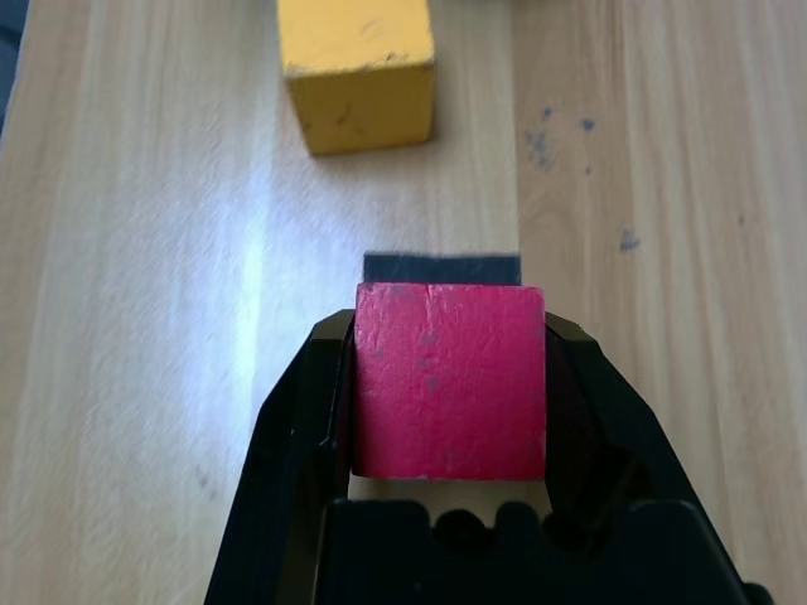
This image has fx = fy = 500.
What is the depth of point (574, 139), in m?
0.169
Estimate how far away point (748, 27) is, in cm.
18.0
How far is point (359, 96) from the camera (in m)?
0.142
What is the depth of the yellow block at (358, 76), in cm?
13.8
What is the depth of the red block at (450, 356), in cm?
10.4
